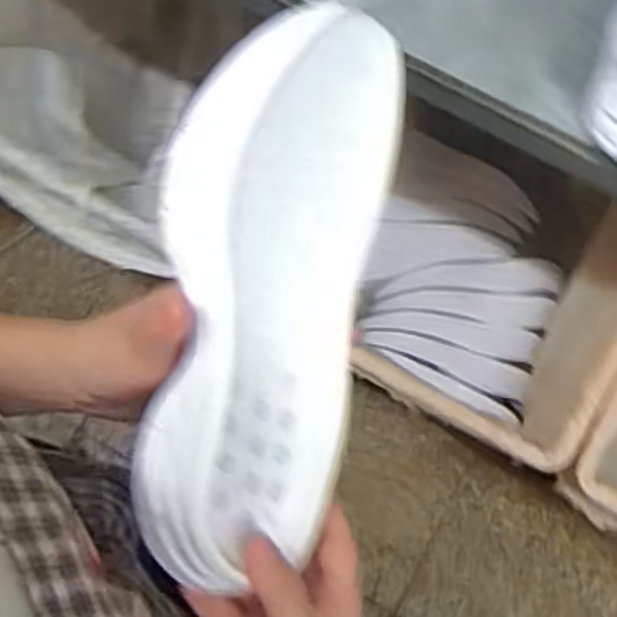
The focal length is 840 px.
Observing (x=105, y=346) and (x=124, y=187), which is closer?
(x=105, y=346)

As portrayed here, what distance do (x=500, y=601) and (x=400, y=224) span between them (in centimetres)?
64.0

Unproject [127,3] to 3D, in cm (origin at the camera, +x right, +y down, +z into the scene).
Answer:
(-30.2, -50.9, 140.9)

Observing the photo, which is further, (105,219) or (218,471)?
(105,219)

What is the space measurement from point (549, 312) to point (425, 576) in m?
0.487

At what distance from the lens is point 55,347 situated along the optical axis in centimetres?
42.8

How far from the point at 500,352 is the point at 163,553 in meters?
0.953

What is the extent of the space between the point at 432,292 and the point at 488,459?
1.157 ft

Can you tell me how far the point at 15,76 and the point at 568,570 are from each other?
113.7cm

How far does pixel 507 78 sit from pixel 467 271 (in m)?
0.721

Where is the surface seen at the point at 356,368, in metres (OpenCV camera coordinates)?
(0.058, 0.072, 1.005)

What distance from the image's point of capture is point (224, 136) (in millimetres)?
386

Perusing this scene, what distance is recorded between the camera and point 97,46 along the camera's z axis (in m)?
1.412

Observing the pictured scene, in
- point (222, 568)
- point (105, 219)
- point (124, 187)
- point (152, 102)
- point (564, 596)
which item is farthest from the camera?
point (152, 102)

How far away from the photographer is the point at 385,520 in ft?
4.675

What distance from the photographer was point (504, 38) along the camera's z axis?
601 mm

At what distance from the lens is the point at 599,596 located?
4.507 ft

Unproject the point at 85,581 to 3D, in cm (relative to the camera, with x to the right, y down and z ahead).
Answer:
(-8.2, 10.1, 31.3)

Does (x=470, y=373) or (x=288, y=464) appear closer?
(x=288, y=464)

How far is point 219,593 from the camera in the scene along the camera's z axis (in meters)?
0.420

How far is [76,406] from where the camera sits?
44.1 cm

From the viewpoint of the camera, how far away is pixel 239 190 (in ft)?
1.295

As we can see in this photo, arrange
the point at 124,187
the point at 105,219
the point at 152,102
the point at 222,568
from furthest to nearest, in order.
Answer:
the point at 152,102, the point at 124,187, the point at 105,219, the point at 222,568
